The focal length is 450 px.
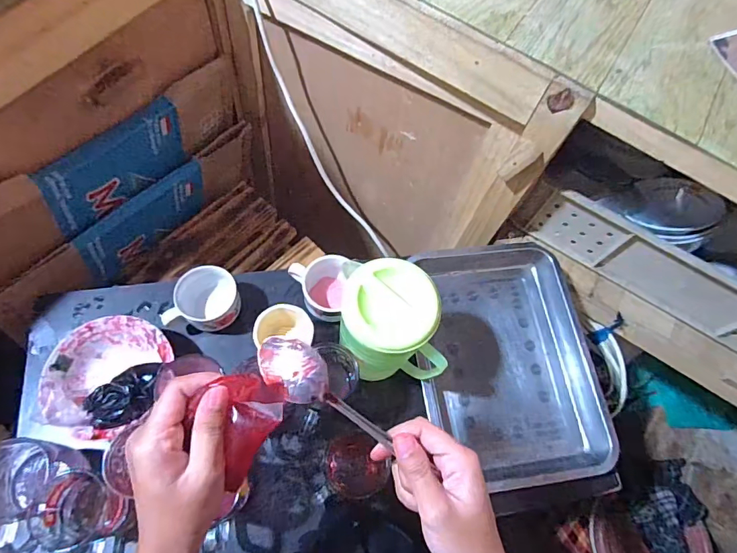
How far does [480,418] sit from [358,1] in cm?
60.9

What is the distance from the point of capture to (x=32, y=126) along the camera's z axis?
58.4cm

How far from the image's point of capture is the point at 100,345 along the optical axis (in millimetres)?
614

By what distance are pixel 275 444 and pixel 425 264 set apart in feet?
1.154

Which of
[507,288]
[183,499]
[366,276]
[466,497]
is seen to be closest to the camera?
[183,499]

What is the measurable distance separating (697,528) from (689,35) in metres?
1.074

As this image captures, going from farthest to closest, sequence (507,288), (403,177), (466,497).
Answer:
(403,177)
(507,288)
(466,497)

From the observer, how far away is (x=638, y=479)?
1085 millimetres

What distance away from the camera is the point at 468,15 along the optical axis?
56.8cm

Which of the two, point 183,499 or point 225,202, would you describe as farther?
point 225,202

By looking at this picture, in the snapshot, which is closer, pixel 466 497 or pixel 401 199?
pixel 466 497

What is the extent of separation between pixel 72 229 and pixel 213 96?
32.9 centimetres

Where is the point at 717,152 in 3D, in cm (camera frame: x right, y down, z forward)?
(39.9, -14.2, 51.2)

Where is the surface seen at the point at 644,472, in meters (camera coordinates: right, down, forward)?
(0.670, 0.476, 1.087)

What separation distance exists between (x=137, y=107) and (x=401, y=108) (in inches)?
16.58

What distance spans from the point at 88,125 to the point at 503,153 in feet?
2.020

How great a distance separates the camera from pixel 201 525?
27.6cm

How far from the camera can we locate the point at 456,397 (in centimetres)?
66.1

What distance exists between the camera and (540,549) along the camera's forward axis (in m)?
1.243

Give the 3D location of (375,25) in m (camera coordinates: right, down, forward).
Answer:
(0.010, -0.348, 0.621)

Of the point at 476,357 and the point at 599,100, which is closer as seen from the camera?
the point at 599,100

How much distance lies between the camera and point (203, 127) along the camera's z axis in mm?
814

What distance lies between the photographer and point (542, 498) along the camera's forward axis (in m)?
1.260
